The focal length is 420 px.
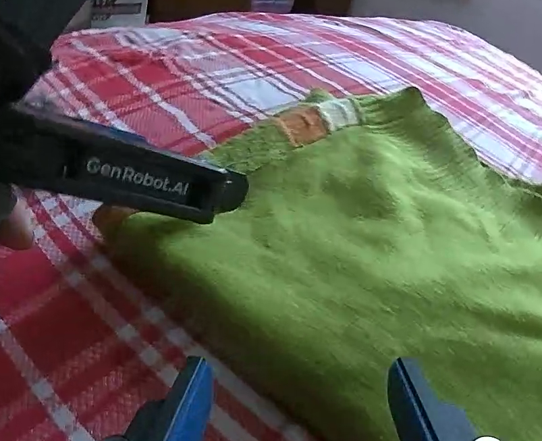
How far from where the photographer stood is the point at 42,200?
0.600ft

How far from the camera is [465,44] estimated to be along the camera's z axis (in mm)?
874

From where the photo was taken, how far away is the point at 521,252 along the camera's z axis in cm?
20.5

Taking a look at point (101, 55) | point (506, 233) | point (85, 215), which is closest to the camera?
point (85, 215)

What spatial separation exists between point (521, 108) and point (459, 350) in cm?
54.6

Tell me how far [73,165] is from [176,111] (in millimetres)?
173

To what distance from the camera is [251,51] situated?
0.392 metres

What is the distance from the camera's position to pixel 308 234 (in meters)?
0.180

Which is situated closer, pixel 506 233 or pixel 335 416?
pixel 335 416

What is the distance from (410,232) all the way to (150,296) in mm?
125

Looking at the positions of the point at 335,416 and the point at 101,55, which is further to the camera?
the point at 101,55

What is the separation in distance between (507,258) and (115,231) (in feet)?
0.640

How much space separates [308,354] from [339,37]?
19.85 inches

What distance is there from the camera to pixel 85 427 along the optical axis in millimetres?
108

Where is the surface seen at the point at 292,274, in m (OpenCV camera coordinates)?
(0.008, 0.021, 0.161)

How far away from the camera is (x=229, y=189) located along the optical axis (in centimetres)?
16.8

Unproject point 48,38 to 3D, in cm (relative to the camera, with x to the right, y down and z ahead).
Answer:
(-6.8, -5.7, 10.5)

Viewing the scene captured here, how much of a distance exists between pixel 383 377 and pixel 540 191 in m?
0.241

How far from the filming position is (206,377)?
105mm

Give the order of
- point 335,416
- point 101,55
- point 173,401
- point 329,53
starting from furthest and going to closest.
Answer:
point 329,53, point 101,55, point 335,416, point 173,401

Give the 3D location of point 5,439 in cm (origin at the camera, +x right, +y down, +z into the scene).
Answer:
(-8.6, 6.6, 9.7)

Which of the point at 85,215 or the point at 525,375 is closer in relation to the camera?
the point at 525,375

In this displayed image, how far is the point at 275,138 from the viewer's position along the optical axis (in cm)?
23.0
